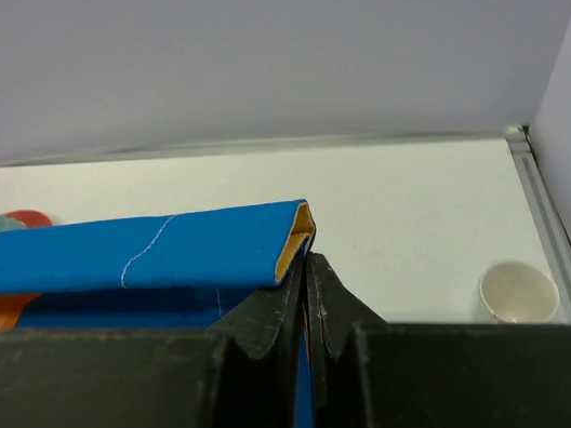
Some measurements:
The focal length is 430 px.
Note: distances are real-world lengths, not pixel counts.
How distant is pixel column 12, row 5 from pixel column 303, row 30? 45.9 cm
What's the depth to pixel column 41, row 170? 91.4 cm
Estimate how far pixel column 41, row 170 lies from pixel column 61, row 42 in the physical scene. 31.1 cm
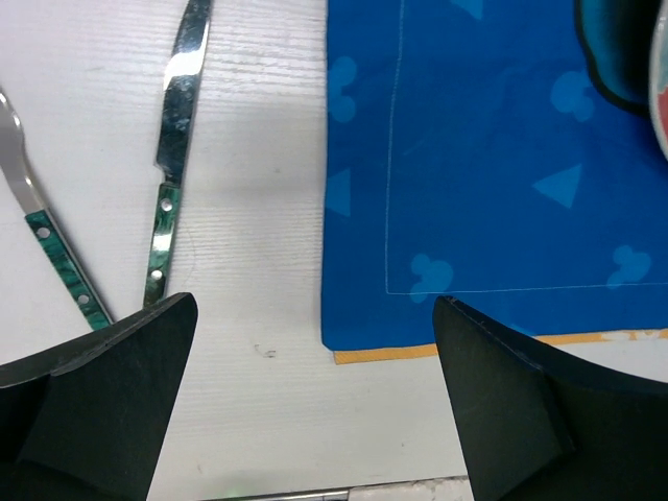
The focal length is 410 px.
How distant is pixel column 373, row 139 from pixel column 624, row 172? 17.9 cm
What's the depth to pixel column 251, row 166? 24.6 cm
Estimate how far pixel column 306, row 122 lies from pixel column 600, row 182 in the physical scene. 20.5 cm
